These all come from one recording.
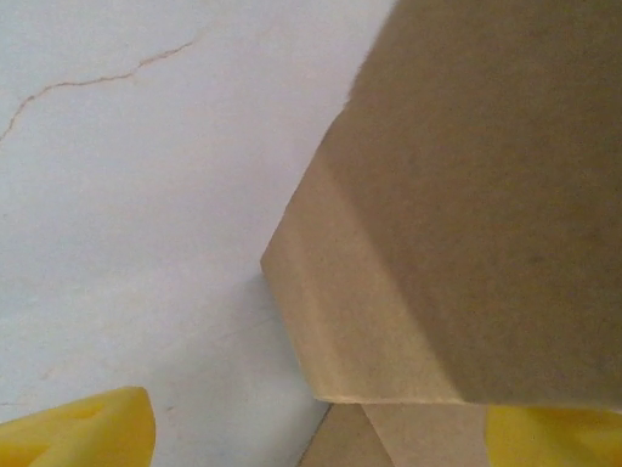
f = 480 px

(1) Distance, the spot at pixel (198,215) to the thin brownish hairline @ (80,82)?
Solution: The thin brownish hairline @ (80,82) lies at a distance from the spot at pixel (198,215) of about 7.3cm.
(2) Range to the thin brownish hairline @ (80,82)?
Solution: Along the camera's viewing axis, the thin brownish hairline @ (80,82) is 19.0cm out.
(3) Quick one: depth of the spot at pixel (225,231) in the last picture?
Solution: The distance between the lens and the spot at pixel (225,231) in the last picture is 18.6cm.
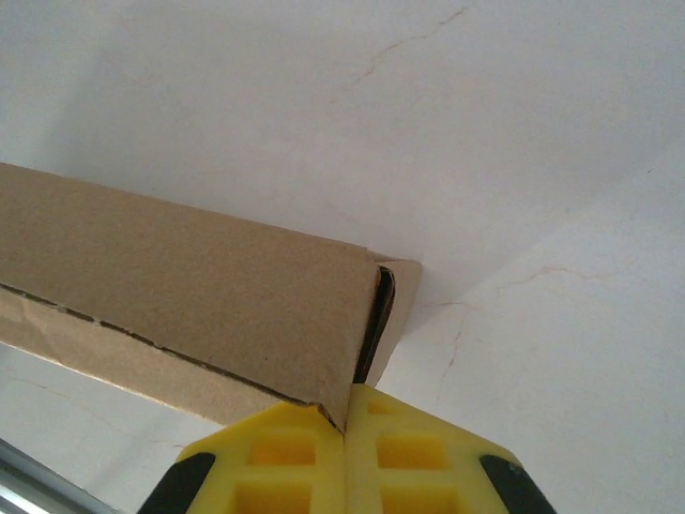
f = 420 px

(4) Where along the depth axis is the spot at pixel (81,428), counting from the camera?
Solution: The spot at pixel (81,428) lies at roughly 31.1cm from the camera.
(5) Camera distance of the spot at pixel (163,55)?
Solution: The depth of the spot at pixel (163,55) is 31.1cm.
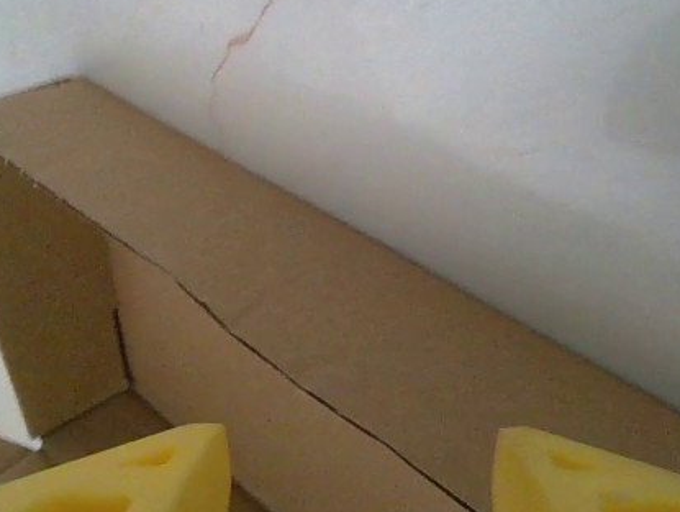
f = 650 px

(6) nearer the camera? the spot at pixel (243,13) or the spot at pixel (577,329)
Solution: Between the spot at pixel (243,13) and the spot at pixel (577,329), the lens is nearest to the spot at pixel (577,329).
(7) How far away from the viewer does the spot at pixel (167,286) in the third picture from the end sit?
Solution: From the lens, the spot at pixel (167,286) in the third picture from the end is about 17.5cm away.
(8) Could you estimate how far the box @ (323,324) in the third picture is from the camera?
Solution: Measured from the camera, the box @ (323,324) in the third picture is 14.2cm away.
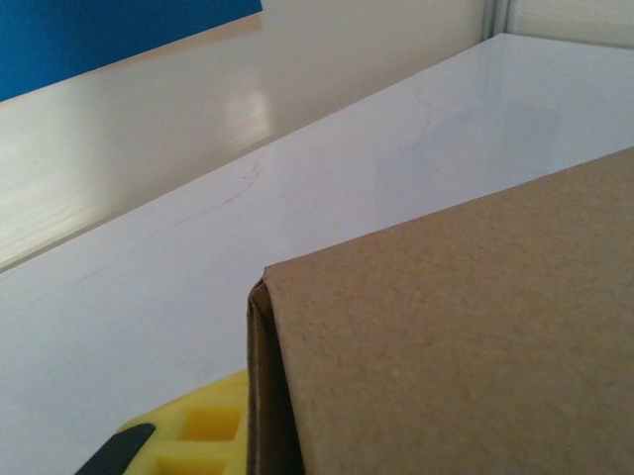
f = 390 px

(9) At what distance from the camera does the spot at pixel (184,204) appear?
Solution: The spot at pixel (184,204) has a depth from the camera of 38.2cm.
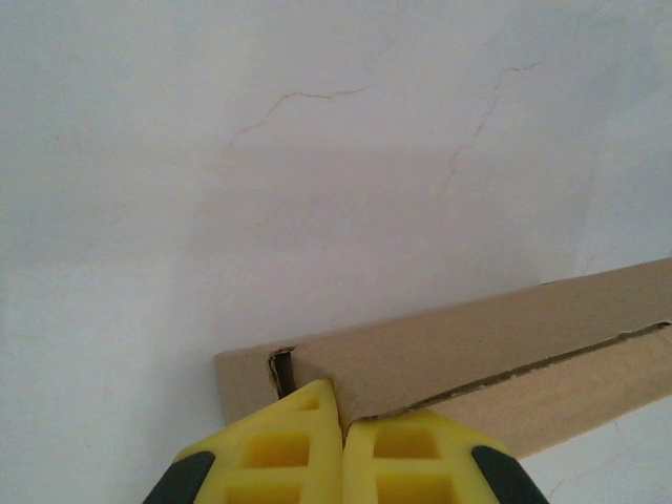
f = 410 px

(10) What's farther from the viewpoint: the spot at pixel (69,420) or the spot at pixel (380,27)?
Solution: Comparing how far the spot at pixel (69,420) and the spot at pixel (380,27) are from the camera, the farther is the spot at pixel (380,27).
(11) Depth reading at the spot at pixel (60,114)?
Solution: The estimated depth of the spot at pixel (60,114) from the camera is 27.0cm.
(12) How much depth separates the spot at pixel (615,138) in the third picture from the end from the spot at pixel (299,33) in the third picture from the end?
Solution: The distance from the camera to the spot at pixel (299,33) in the third picture from the end exceeds that to the spot at pixel (615,138) in the third picture from the end by 3.7cm.
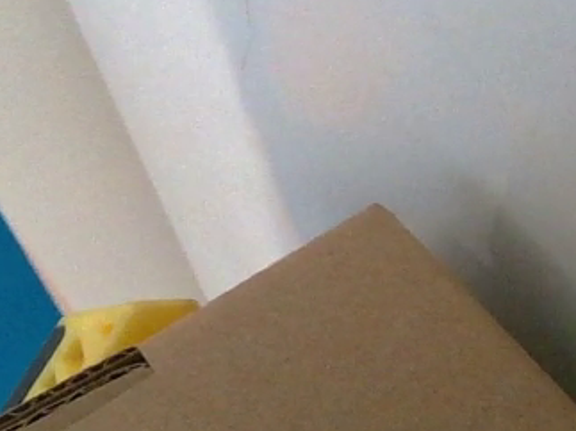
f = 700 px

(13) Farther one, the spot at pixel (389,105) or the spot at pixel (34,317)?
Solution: Of the spot at pixel (389,105) and the spot at pixel (34,317), the one sitting further away is the spot at pixel (34,317).
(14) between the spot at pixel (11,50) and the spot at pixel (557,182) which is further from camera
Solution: Ranking the spot at pixel (11,50) and the spot at pixel (557,182) by depth, the farther comes out as the spot at pixel (11,50).
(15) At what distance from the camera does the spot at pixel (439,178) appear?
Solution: From where the picture was taken, the spot at pixel (439,178) is about 14.5cm away.
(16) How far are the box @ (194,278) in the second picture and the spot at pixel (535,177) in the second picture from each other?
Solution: Measured in 3D, the distance from the box @ (194,278) in the second picture to the spot at pixel (535,177) in the second picture is 21.9cm.
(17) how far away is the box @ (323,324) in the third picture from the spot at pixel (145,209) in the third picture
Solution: The Euclidean distance from the spot at pixel (145,209) in the third picture to the box @ (323,324) in the third picture measures 6.0cm.
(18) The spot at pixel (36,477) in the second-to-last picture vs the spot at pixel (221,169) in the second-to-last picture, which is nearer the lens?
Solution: Between the spot at pixel (36,477) in the second-to-last picture and the spot at pixel (221,169) in the second-to-last picture, the one more in the foreground is the spot at pixel (36,477) in the second-to-last picture.
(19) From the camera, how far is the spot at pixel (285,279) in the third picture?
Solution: The range from the camera to the spot at pixel (285,279) in the third picture is 15.2cm.
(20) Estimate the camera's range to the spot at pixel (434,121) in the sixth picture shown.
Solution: The distance between the lens and the spot at pixel (434,121) in the sixth picture shown is 13.7cm.
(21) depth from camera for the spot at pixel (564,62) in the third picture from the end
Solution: Relative to the camera, the spot at pixel (564,62) in the third picture from the end sits at a depth of 47.7cm.
